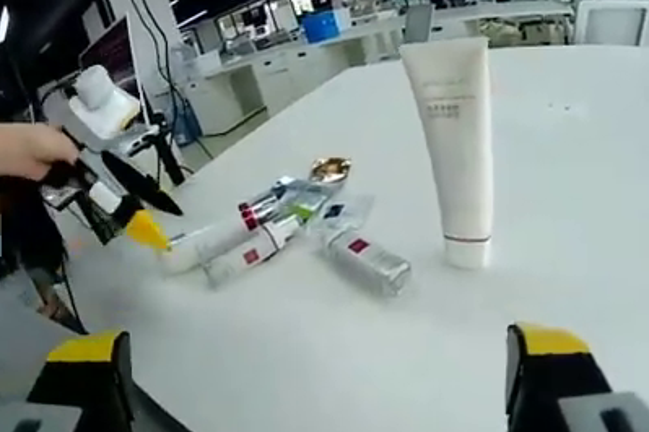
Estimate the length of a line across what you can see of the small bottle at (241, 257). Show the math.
Physical span ~ 12.1 cm
Endpoints: (210, 280), (298, 219)
Span in the image = sqrt((298 - 210)**2 + (280 - 219)**2) = 107 px
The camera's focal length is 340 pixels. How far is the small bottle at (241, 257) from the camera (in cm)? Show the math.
Depth = focal length * physical span / span in the image = 340 * 12.1 / 107 = 38.4 cm
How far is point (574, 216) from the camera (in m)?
0.264
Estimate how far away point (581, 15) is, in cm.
74.1
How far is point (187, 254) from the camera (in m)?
0.388
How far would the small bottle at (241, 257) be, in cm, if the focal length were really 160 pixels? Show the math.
Depth = focal length * physical span / span in the image = 160 * 12.1 / 107 = 18.1 cm
